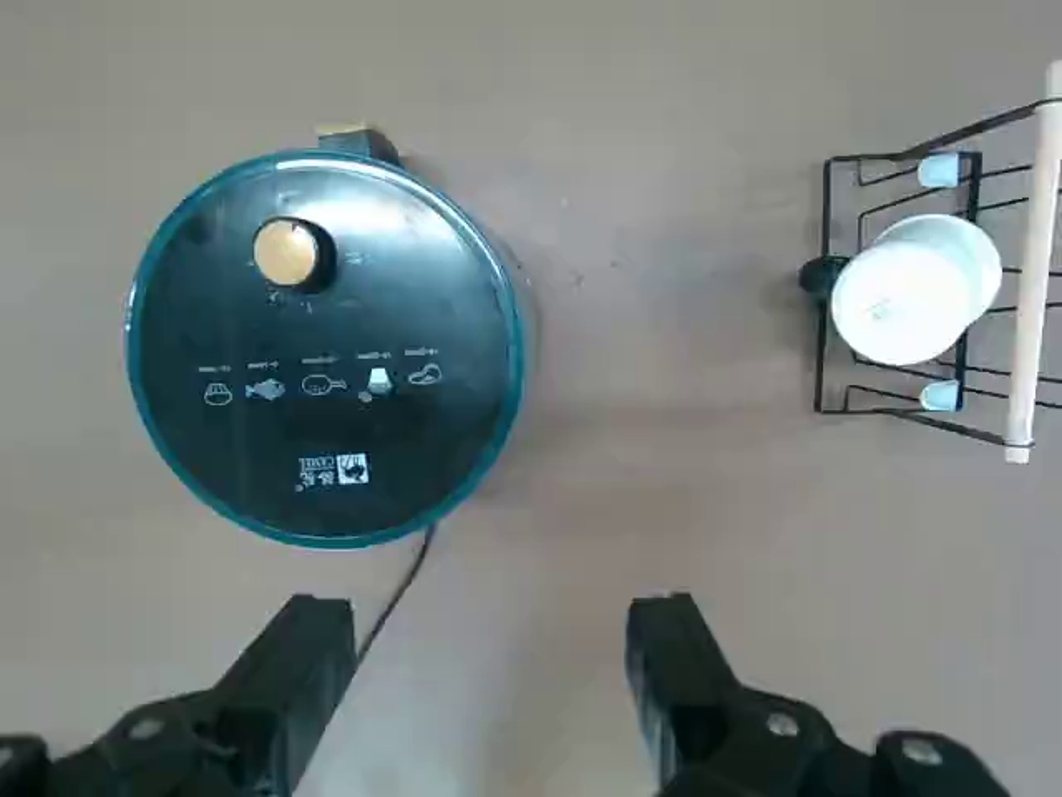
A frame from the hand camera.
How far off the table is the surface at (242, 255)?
About 26.2 cm
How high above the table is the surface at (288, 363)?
About 26.1 cm
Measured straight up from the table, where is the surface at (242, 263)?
About 26.1 cm
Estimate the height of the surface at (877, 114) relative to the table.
About 0.0 cm
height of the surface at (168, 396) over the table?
About 26.0 cm
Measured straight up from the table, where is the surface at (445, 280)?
About 25.9 cm
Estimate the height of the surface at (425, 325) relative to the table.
About 26.0 cm
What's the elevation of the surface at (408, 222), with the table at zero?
About 26.0 cm
